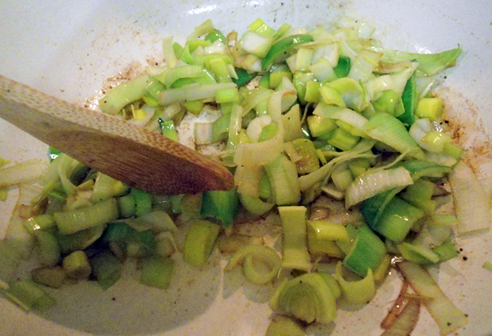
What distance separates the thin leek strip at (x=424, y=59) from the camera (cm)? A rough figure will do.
24 cm

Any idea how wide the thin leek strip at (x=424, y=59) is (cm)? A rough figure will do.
1 cm

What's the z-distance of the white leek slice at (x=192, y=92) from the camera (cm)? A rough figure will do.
25 cm

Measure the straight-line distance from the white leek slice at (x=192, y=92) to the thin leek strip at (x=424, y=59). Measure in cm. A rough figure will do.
13 cm

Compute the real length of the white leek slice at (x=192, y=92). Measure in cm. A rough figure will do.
4 cm

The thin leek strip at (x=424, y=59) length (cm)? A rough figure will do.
4 cm

